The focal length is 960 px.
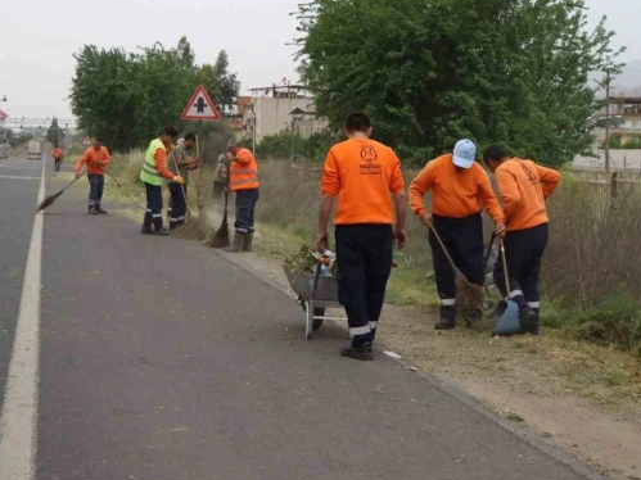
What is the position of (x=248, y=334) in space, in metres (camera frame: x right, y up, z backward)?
(-0.62, -0.82, -8.32)

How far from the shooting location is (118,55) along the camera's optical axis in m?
45.5

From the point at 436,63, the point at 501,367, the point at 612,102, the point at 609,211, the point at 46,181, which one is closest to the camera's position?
the point at 501,367

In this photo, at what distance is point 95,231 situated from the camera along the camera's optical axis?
1709 centimetres

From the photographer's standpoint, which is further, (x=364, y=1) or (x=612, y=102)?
(x=612, y=102)

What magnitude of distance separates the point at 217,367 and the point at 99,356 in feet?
3.04

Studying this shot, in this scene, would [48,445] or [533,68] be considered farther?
[533,68]

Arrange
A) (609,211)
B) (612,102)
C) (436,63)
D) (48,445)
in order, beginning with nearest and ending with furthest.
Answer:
(48,445), (609,211), (436,63), (612,102)

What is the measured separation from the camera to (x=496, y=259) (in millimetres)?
9643

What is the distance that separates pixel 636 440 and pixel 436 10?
15.5 meters

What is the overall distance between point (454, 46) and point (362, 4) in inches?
84.8

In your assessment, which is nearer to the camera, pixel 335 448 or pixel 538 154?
pixel 335 448

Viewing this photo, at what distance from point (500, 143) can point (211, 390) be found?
14.3m

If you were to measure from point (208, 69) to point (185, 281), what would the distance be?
67.3m

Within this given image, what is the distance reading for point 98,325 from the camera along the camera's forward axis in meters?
8.36

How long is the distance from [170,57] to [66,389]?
41473 millimetres

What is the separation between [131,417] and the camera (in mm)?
5623

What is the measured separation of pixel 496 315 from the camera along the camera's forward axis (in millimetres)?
8810

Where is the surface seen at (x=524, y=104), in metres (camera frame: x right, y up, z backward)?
(4.33, 2.87, -20.23)

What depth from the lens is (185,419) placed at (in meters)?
5.64

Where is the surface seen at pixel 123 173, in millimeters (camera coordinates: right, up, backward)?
(-7813, 2632, -38063)

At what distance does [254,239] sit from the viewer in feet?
54.3

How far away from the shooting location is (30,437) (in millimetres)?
5202
